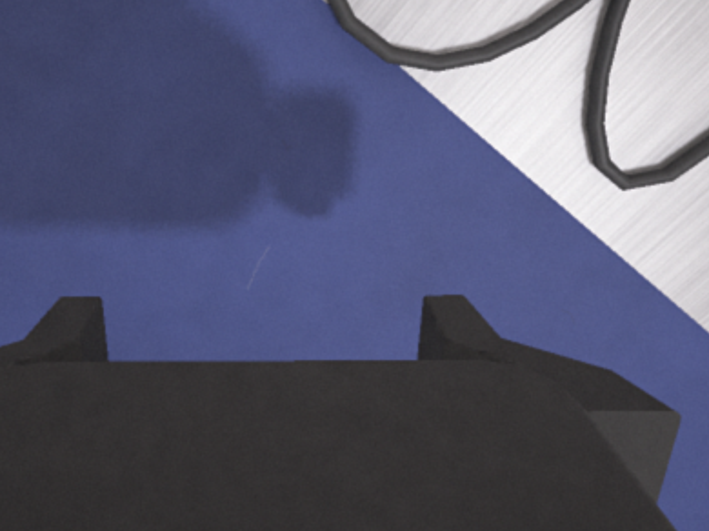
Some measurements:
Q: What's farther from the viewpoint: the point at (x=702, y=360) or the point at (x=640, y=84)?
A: The point at (x=702, y=360) is more distant.
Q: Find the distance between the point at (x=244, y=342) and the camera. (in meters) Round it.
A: Its depth is about 0.21 m.
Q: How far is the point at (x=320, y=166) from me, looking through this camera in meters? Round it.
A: That's 0.19 m.
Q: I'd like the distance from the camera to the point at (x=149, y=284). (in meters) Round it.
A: Approximately 0.20 m.
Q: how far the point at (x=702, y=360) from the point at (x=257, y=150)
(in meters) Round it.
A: Roughly 0.17 m in a straight line.
